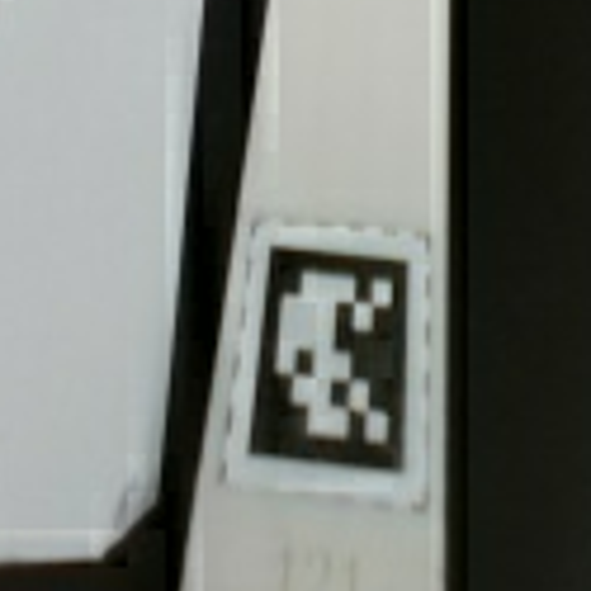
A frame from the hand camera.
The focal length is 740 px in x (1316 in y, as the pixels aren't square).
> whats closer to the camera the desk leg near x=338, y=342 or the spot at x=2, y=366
the desk leg near x=338, y=342
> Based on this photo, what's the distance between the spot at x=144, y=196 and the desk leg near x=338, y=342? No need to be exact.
7cm
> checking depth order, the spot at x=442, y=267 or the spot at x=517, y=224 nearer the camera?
the spot at x=442, y=267
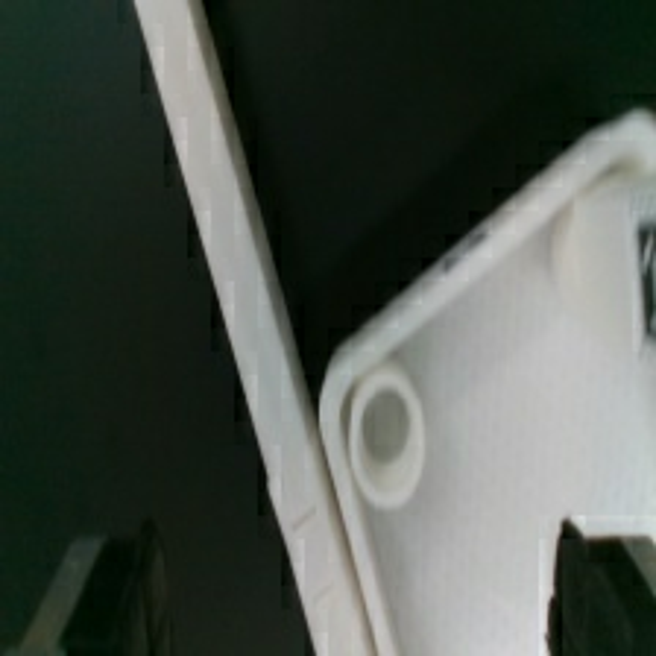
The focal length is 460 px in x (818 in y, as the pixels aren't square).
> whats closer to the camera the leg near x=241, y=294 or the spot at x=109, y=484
the leg near x=241, y=294
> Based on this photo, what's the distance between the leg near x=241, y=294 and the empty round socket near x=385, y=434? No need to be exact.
7cm
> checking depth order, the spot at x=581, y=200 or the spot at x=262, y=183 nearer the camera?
the spot at x=581, y=200
